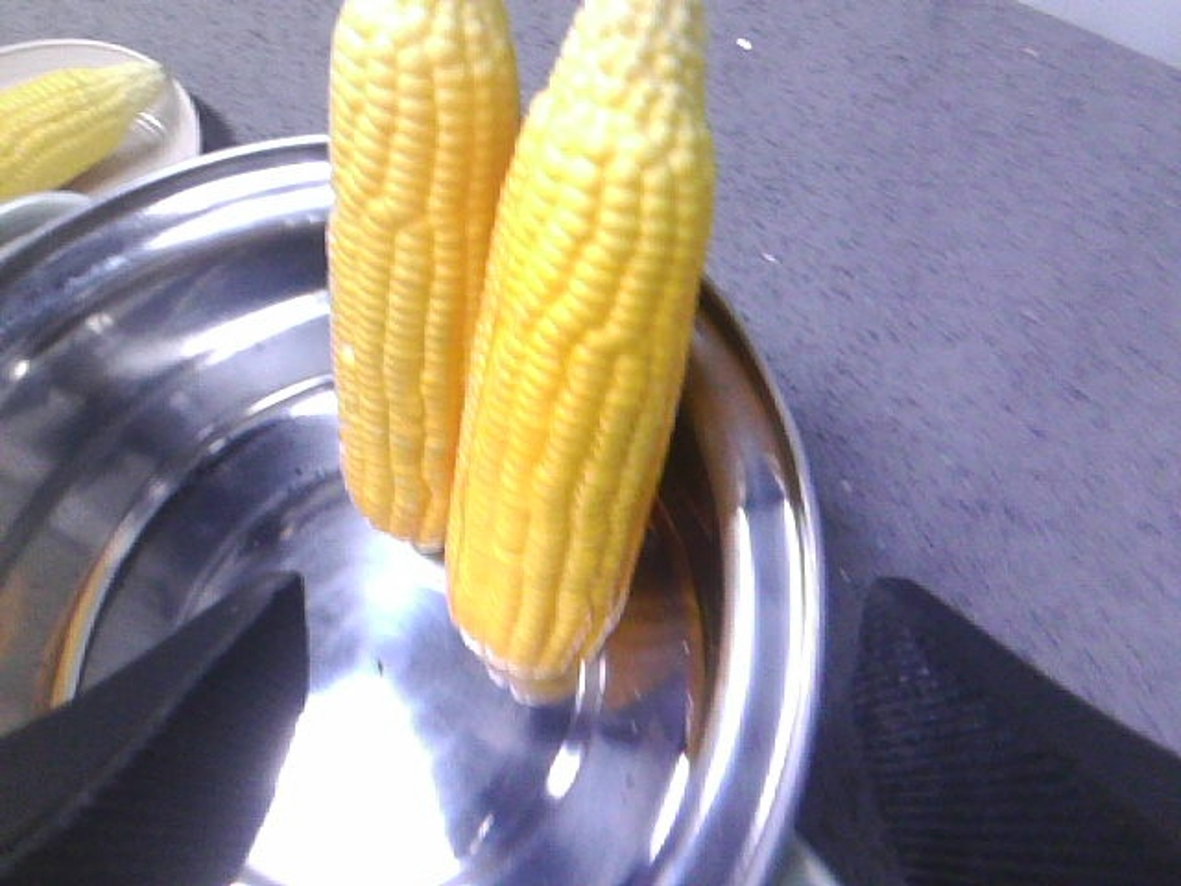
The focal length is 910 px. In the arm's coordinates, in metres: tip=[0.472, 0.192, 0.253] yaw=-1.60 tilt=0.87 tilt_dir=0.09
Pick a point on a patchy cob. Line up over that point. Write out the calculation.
Patchy cob: pixel (600, 235)
Spot straight below the gripper: (653, 764)
Gap right in the image: about -0.001 m
Gap up in the image: about 0.080 m
Image right, in the arm's axes = (cos(yaw), sin(yaw)) = (cos(-1.60), sin(-1.60)) = (-0.029, -1.000)
Image up, in the arm's axes = (-sin(yaw), cos(yaw)) = (1.000, -0.029)
Move = gap right * image right + gap up * image up = -0.001 * (-0.029, -1.000) + 0.080 * (1.000, -0.029) = (0.080, -0.001) m
New position = tip + move = (0.472, 0.192) + (0.080, -0.001) = (0.552, 0.191) m
Length of the move = sqrt(0.080^2 + (-0.001)^2) = 0.080 m
Lined up to begin with (within 0.02 m)? 0.080 >= 0.02, so no
